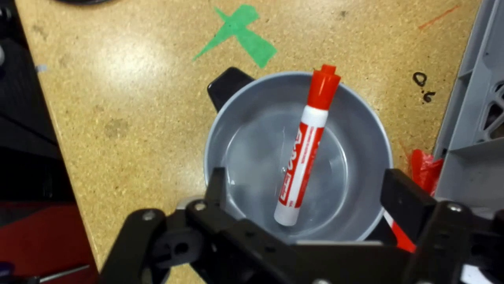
Prompt: In the real world, how wide is the red-capped marker? Answer in m.
Response: 0.016 m

Prompt: The red-capped marker — how long is it? Answer in m.
Response: 0.119 m

Prompt: Work out how far the grey pot is from the camera's viewpoint. Answer in m.
Response: 0.222 m

Prompt: The red-capped marker — depth? Answer in m.
Response: 0.195 m

